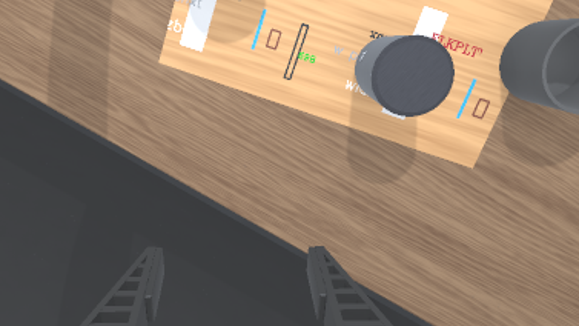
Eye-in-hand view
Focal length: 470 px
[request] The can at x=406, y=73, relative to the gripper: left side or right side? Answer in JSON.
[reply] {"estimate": "right"}
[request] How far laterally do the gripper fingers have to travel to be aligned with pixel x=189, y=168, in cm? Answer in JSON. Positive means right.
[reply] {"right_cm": -5.4}
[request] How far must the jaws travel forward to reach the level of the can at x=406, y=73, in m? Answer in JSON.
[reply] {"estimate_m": 0.232}
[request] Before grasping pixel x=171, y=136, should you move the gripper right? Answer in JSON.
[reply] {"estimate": false}
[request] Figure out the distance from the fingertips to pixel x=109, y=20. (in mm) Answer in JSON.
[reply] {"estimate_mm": 420}
